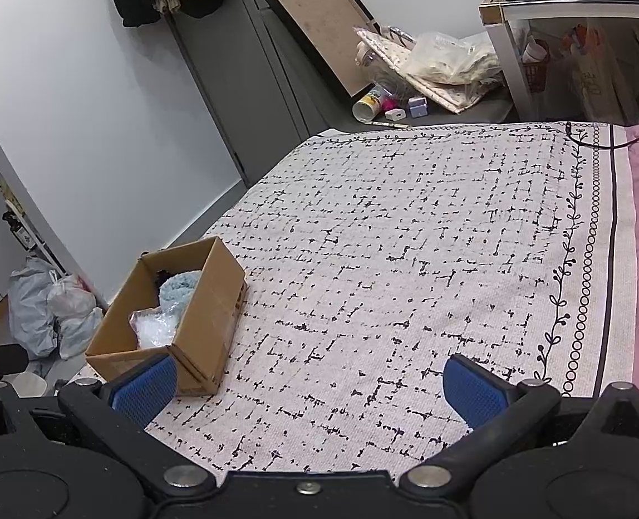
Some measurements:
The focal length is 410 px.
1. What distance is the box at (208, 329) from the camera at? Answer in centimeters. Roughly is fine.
That's 48 cm.
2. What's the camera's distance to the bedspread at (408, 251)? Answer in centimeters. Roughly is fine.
Approximately 52 cm.
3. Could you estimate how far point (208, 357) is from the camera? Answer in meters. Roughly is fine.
About 0.46 m.
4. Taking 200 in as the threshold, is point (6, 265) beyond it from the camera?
No.
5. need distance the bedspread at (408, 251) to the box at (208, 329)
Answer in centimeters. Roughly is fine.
Estimated: 27 cm.
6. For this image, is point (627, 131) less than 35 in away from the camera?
Yes.
